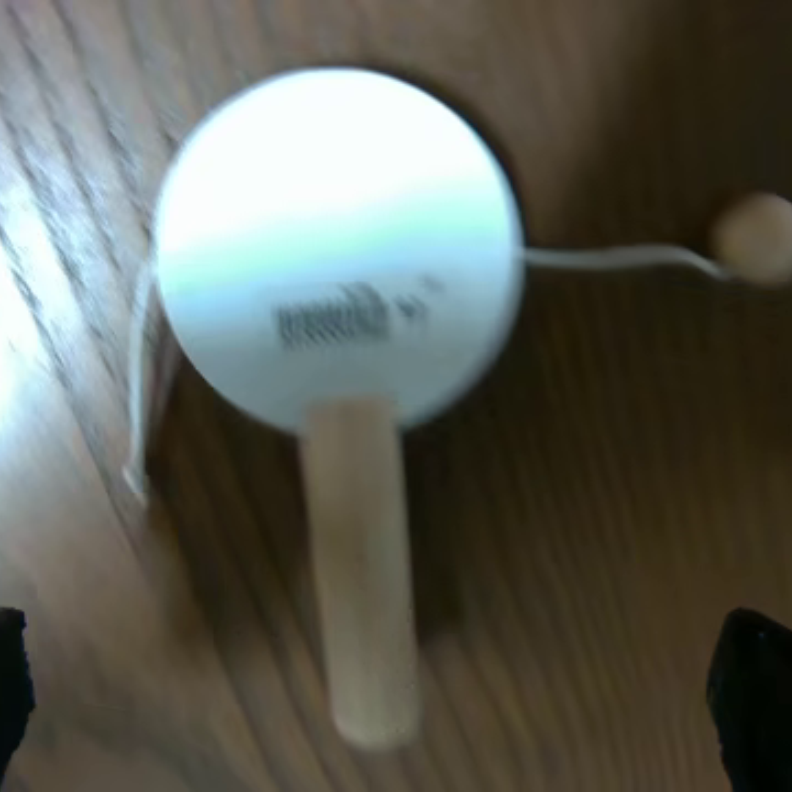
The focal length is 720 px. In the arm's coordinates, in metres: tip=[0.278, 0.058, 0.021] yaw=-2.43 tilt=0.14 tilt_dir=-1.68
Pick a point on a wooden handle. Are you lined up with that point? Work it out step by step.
Wooden handle: at (350, 454)
Going straight down, the gripper lands at: (341, 569)
Gap right in the picture ≈ 0.001 m
Gap up in the picture ≈ 0.020 m
Picture right, in the arm's axes = (cos(yaw), sin(yaw)) = (cos(-2.43), sin(-2.43)) = (-0.757, -0.653)
Picture up, in the arm's axes = (-sin(yaw), cos(yaw)) = (0.653, -0.757)
Move = gap right × picture right + gap up × picture up = 0.001 × (-0.757, -0.653) + 0.020 × (0.653, -0.757) = (0.012, -0.016) m
Goal = tip + move = (0.278, 0.058) + (0.012, -0.016) = (0.290, 0.042) m
Length of the move = √(0.012² + (-0.016)²) = 0.02000 m
Lined up (within 0.02 m)? 0.02000 ≥ 0.02, so no
